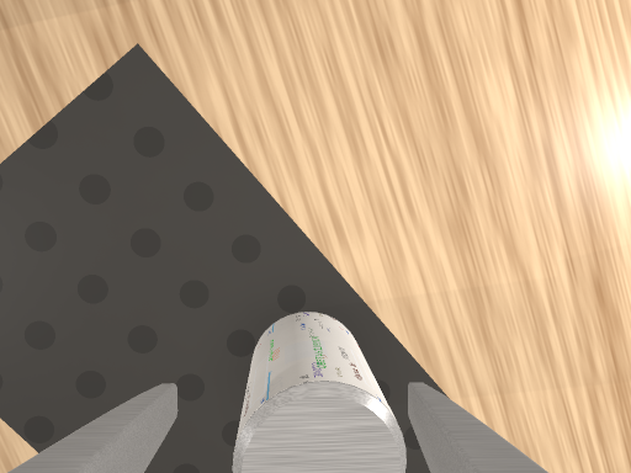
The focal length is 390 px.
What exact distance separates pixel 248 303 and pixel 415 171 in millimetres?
144

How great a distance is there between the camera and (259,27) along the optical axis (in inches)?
9.78

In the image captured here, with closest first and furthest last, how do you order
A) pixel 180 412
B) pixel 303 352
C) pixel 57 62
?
pixel 303 352, pixel 57 62, pixel 180 412

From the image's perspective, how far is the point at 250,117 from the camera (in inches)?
9.97

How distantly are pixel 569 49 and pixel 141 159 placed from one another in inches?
11.56

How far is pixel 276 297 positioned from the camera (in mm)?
266

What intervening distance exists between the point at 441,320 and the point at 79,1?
1.017 feet

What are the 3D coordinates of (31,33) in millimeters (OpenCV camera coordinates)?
(-172, -123, 238)

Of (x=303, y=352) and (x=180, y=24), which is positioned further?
(x=180, y=24)

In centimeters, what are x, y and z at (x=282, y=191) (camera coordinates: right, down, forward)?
(-2.2, -3.0, 25.9)

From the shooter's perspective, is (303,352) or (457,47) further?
(457,47)

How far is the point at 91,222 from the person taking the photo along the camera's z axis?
0.25 m

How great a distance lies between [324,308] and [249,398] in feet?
0.32

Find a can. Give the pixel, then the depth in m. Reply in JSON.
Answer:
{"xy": [314, 404], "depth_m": 0.159}

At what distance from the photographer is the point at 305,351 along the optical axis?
196mm

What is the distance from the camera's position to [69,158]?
247 millimetres

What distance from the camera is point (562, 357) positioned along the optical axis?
28.7 centimetres

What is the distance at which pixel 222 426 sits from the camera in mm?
271
